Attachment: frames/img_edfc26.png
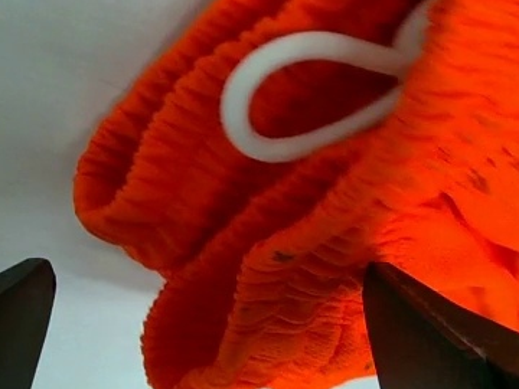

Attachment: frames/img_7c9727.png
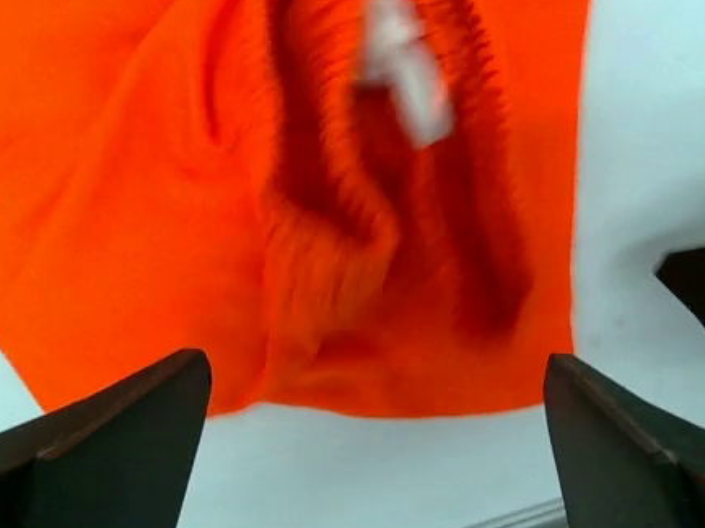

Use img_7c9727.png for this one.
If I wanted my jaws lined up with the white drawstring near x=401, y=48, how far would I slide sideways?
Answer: Roughly 0.6 cm to the right.
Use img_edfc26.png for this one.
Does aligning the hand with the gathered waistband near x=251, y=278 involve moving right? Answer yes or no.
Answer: Yes.
